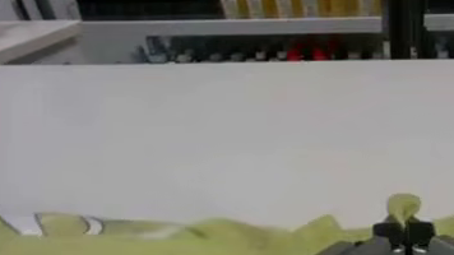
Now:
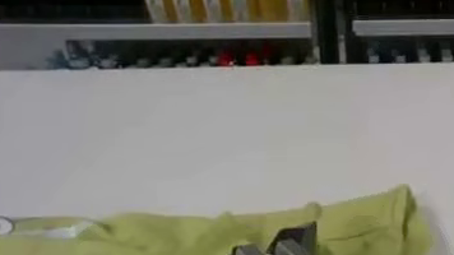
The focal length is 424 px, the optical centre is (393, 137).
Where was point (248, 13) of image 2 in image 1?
[317, 8]
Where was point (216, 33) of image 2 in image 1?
[286, 28]
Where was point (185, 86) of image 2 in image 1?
[263, 81]
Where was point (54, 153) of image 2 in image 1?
[138, 149]
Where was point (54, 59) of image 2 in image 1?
[136, 54]
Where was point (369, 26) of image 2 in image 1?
[441, 20]
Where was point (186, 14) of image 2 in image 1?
[258, 10]
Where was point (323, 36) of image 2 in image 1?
[394, 30]
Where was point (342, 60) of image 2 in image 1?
[413, 56]
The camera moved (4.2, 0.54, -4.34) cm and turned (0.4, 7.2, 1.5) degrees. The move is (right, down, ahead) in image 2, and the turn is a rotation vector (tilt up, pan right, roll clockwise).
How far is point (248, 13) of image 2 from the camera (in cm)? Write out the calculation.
Match in image 1: (317, 8)
Lens distortion: small
Without the rotation = (317, 8) rotated by (-0.4, -7.2, -1.5) degrees = (257, 10)
Shift in x = 257 - 248 = 9 px, too small to triangulate
Depth by eye ≈ 108.7 cm
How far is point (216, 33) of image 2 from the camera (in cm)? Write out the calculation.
Match in image 1: (286, 28)
Lens distortion: small
Without the rotation = (286, 28) rotated by (-0.4, -7.2, -1.5) degrees = (224, 30)
Shift in x = 224 - 216 = 8 px, too small to triangulate
Depth by eye ≈ 108.7 cm
